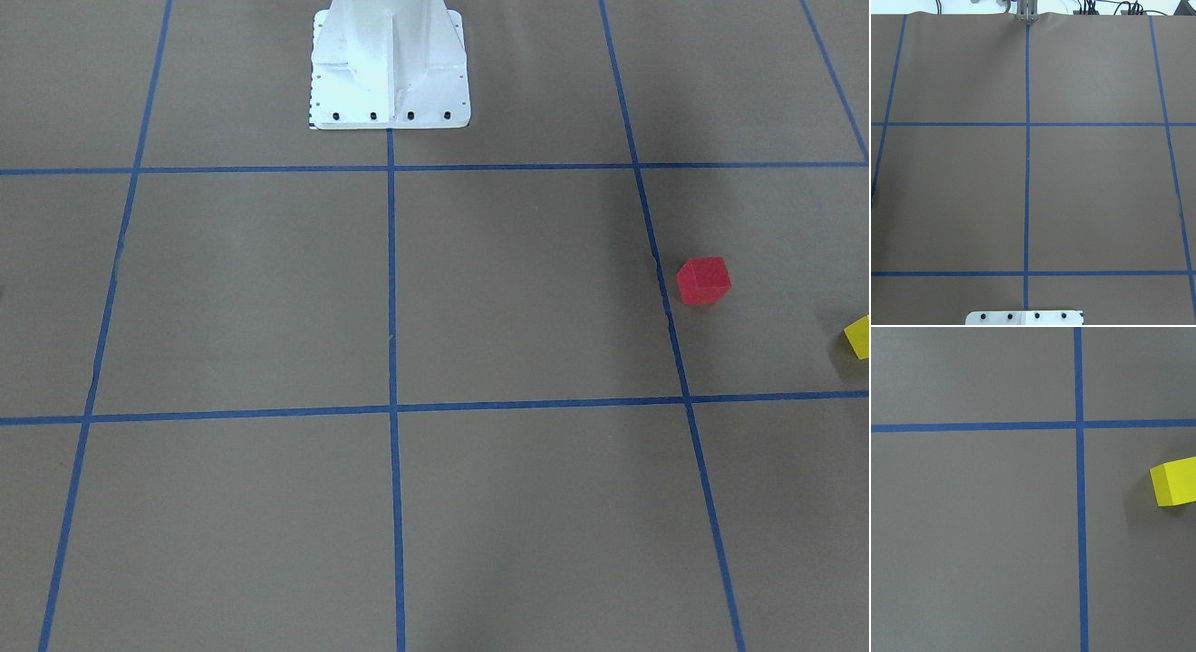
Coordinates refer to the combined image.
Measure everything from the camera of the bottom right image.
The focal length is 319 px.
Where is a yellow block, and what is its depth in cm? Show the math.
Location: (1182, 480)
Endpoints: (1177, 459), (1187, 503)
Size in pixels = √((1187 − 1177)² + (503 − 459)²) = 45 px
True size ≈ 5.1 cm
Distance = focal length × true size ÷ size in pixels = 319 × 5.1 ÷ 45 = 36.2 cm
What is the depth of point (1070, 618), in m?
0.408
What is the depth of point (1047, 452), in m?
0.418
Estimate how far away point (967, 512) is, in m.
0.417
